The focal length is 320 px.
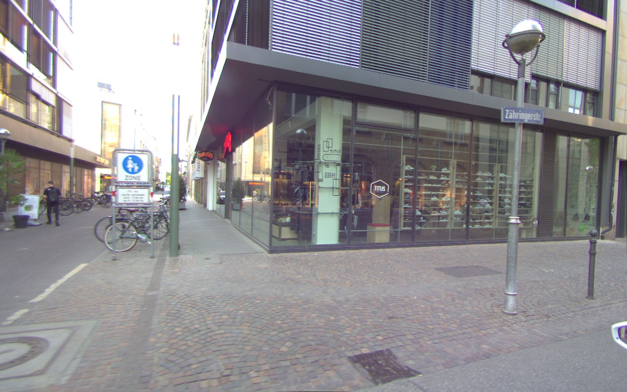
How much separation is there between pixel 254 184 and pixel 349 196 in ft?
8.61

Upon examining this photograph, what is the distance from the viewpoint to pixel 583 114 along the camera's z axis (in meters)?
10.7

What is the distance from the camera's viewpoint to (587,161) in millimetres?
12787

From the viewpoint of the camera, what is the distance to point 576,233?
477 inches

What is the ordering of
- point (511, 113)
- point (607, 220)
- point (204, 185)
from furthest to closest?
point (204, 185), point (607, 220), point (511, 113)

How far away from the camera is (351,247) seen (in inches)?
324

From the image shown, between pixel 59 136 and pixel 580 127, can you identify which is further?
pixel 59 136

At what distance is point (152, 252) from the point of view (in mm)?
6902

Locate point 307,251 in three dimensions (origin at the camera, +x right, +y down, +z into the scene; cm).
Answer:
(-19, 119, 759)

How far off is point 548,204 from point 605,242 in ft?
11.0

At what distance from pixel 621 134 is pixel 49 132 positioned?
35.4 metres

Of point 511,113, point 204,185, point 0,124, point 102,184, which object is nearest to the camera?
point 511,113

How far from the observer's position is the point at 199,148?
19185 mm

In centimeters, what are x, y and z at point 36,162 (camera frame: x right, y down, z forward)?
(-1947, -242, 2240)

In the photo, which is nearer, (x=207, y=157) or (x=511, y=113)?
(x=511, y=113)

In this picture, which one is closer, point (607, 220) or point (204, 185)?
point (607, 220)

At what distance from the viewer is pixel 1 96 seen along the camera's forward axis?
1794cm

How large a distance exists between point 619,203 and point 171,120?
56.7ft

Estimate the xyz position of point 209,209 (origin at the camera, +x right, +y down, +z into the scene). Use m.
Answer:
(-6.73, 0.66, 20.44)

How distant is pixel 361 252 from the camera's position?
305 inches

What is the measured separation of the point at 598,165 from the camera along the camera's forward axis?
12.5m

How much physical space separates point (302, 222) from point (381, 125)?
126 inches

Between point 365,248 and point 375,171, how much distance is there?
12.9 m
